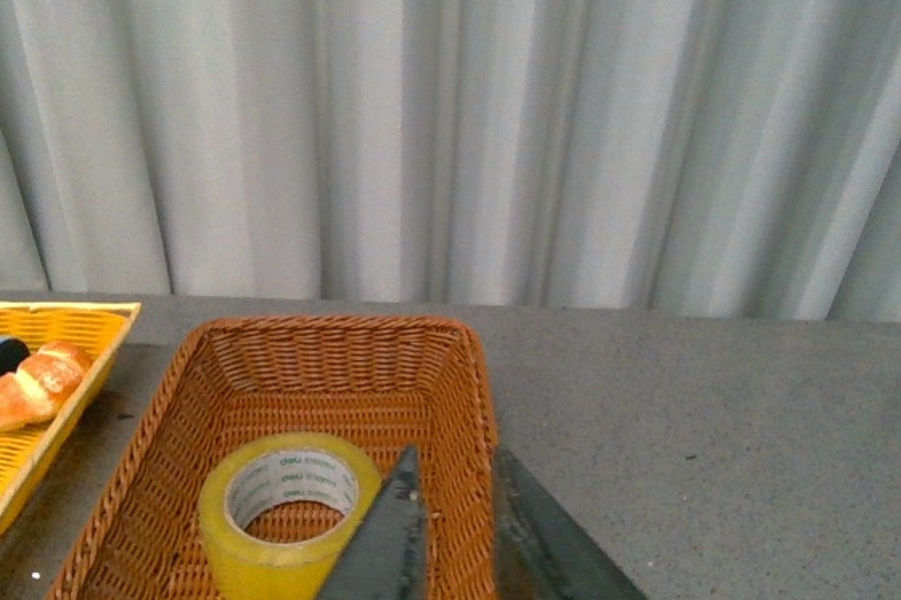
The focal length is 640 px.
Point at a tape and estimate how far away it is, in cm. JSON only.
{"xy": [269, 581], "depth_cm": 34.4}
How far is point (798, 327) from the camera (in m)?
0.688
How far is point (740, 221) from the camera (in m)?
0.658
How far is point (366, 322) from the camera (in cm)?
54.7
